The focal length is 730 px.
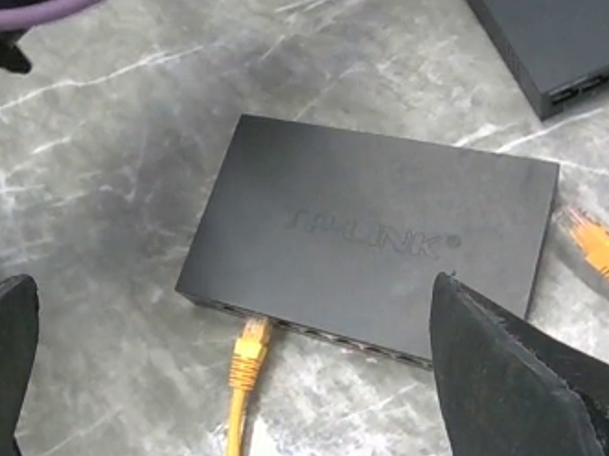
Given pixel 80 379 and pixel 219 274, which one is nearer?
pixel 219 274

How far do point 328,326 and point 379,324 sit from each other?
2.3 cm

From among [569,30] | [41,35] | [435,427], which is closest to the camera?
[435,427]

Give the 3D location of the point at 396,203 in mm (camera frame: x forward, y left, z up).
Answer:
(335, -41, 12)

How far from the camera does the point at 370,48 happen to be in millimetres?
400

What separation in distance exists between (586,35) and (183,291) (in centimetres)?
22.4

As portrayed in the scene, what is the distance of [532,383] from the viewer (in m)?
0.094

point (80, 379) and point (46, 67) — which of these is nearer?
point (80, 379)

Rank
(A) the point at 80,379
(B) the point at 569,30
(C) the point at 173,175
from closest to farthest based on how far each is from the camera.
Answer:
(B) the point at 569,30
(A) the point at 80,379
(C) the point at 173,175

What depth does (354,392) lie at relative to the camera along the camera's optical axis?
335 mm

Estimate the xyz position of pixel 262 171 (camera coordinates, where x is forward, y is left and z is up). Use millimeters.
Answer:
(360, 21, 28)

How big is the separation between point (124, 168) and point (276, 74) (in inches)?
4.09

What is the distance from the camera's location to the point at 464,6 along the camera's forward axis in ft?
1.294

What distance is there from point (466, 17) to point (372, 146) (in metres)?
0.101

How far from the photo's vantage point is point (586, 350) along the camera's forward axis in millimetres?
316

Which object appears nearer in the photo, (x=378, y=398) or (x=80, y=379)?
(x=378, y=398)

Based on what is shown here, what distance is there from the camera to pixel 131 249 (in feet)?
1.297

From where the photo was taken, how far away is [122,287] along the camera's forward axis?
388 mm

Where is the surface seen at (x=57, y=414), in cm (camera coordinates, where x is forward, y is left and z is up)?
(37.0, 12.8, -9.7)

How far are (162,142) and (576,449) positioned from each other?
1.180 feet

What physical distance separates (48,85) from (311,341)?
25.0 centimetres

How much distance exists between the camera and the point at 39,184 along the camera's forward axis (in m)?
0.430

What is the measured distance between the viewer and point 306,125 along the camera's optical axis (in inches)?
14.30
